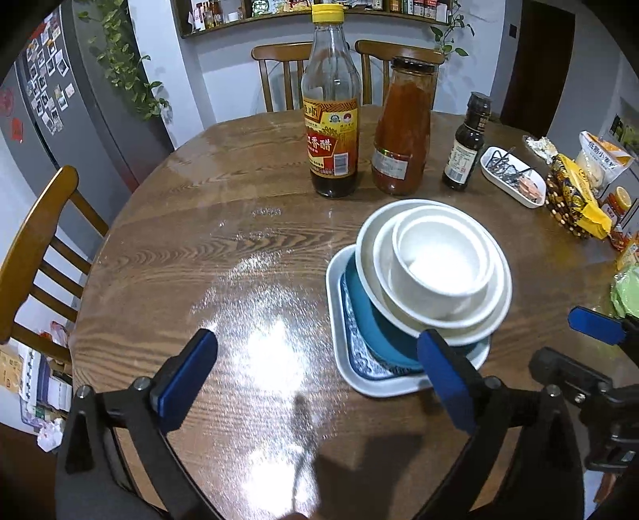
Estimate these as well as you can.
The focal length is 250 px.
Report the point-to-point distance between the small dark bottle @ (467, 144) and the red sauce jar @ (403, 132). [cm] 10.8 centimetres.
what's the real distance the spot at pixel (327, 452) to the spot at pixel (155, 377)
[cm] 16.5 centimetres.
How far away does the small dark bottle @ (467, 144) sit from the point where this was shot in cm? 26.4 centimetres.
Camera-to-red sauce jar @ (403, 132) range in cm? 24.4 centimetres.
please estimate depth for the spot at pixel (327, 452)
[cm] 16.2 centimetres.
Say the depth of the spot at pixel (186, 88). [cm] 86.9 centimetres.
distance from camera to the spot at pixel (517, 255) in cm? 26.2 centimetres.
